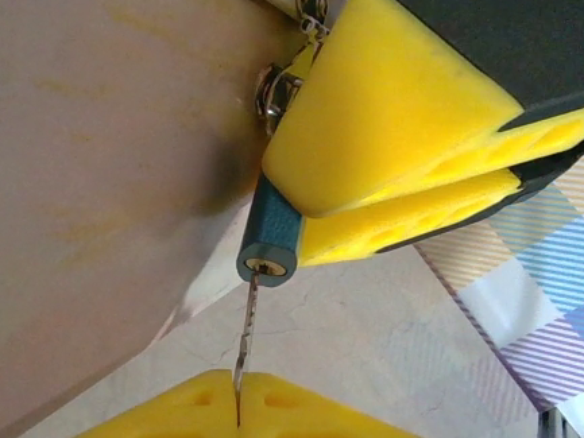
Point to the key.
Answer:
[244,336]

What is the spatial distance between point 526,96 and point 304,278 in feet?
1.098

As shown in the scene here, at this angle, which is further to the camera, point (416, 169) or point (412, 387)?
point (412, 387)

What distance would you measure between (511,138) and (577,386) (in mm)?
706

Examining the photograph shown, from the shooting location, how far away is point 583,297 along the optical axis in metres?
0.673

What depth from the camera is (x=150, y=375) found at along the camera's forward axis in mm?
242

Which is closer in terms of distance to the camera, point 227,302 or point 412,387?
point 227,302

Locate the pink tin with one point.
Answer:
(14,147)

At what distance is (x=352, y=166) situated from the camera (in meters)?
0.086

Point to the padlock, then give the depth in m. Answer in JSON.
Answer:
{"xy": [269, 239], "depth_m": 0.089}

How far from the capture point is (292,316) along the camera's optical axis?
36.5 centimetres

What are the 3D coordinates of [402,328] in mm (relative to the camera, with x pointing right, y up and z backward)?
(99, -98, -495)

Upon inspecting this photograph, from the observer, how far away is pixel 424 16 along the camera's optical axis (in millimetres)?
87

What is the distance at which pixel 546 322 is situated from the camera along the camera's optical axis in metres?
0.692

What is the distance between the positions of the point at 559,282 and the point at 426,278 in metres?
0.176

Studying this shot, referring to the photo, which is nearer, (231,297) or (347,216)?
(347,216)

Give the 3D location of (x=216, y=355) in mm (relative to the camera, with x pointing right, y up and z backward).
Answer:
(-41, -73, -285)

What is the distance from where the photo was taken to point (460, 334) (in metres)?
0.599

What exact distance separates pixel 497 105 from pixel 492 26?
17 millimetres

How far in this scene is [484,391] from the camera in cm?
54.9
